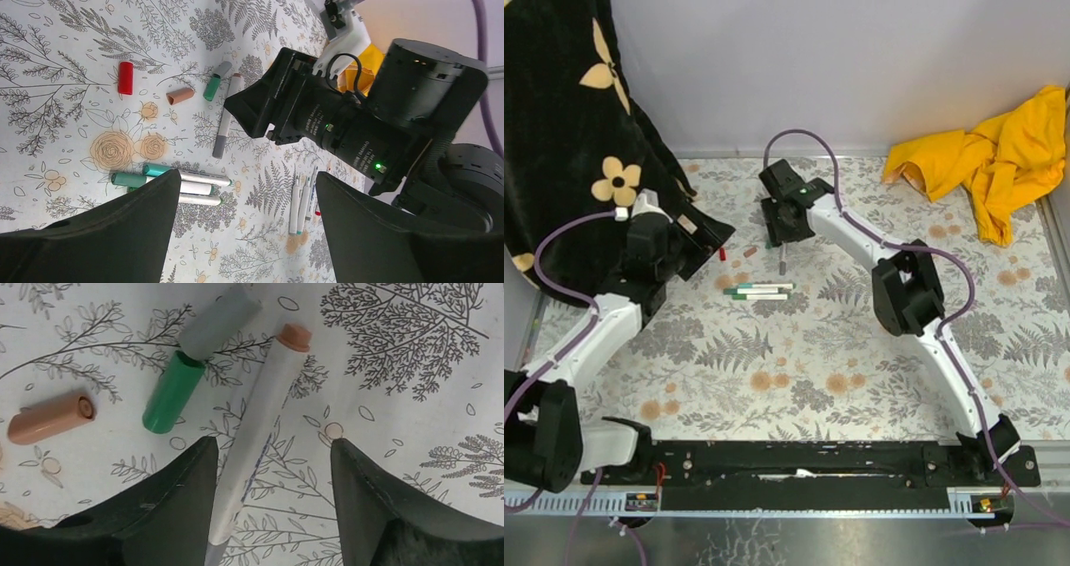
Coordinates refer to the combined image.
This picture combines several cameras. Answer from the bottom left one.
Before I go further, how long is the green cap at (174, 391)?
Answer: 0.03 m
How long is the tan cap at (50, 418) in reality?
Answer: 0.03 m
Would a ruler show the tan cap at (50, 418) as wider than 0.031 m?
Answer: No
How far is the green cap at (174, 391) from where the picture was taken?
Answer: 0.15 m
